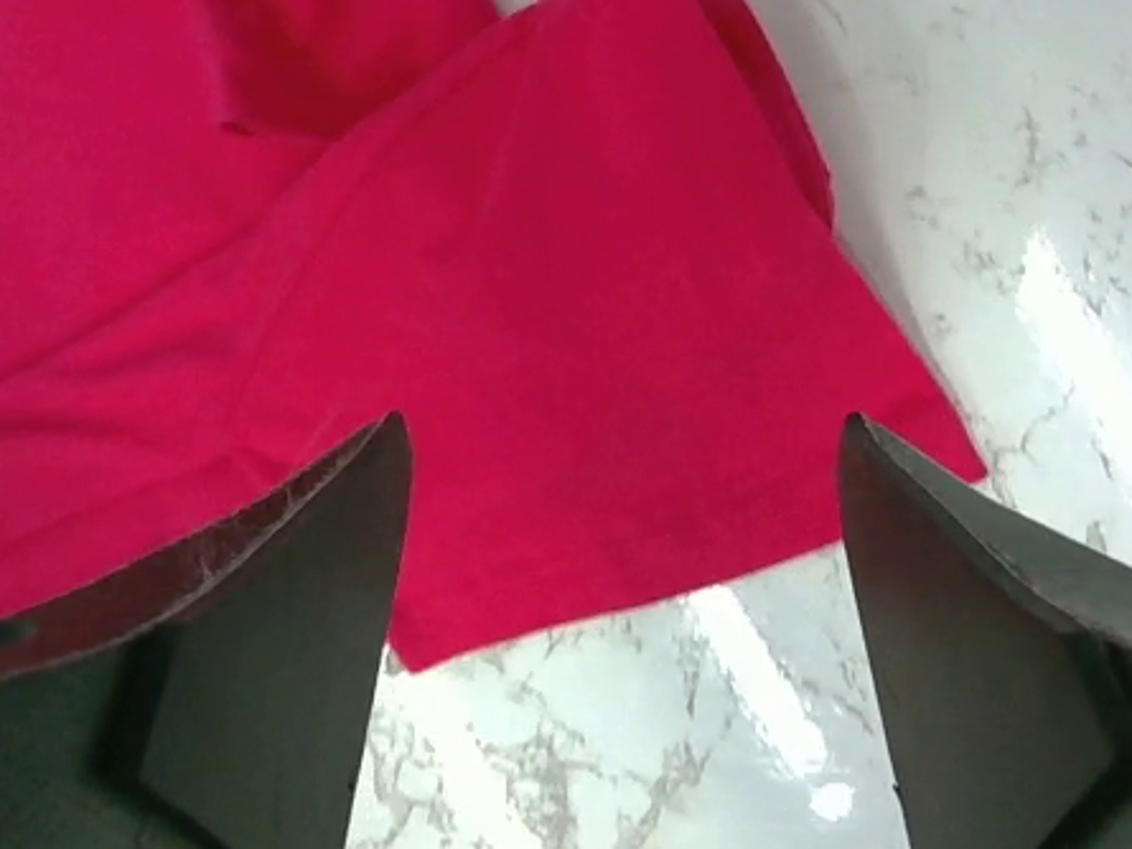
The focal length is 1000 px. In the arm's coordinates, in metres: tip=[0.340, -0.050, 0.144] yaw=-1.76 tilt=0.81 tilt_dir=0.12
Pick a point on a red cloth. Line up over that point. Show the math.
Red cloth: pixel (207, 184)
Going straight down, the gripper lands at: (763, 342)
Error right in the image ~ -0.179 m
Error up in the image ~ 0.044 m
Image right, in the arm's axes = (cos(yaw), sin(yaw)) = (cos(-1.76), sin(-1.76)) = (-0.188, -0.982)
Image up, in the arm's axes = (-sin(yaw), cos(yaw)) = (0.982, -0.188)
Move = error right * image right + error up * image up = -0.179 * (-0.188, -0.982) + 0.044 * (0.982, -0.188) = (0.077, 0.168) m
Target = tip + move = (0.340, -0.050) + (0.077, 0.168) = (0.417, 0.118) m
Length of the move = sqrt(0.077**2 + 0.168**2) = 0.185 m
Lined up before moving (within 0.02 m)? 0.185 >= 0.02, so no
